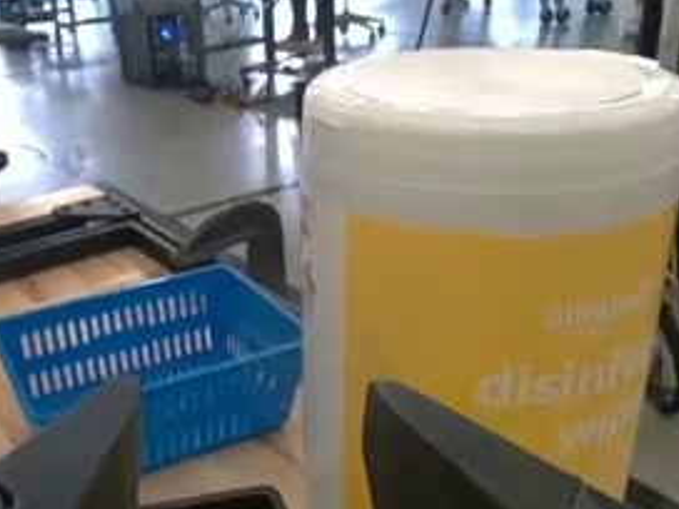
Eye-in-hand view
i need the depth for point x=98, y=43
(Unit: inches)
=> 188.7
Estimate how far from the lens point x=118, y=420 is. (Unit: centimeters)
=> 8.6
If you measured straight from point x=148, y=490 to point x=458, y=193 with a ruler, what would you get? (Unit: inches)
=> 10.2
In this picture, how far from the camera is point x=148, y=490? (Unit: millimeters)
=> 396
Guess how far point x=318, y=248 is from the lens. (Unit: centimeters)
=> 24.4
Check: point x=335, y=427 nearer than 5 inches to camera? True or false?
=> False
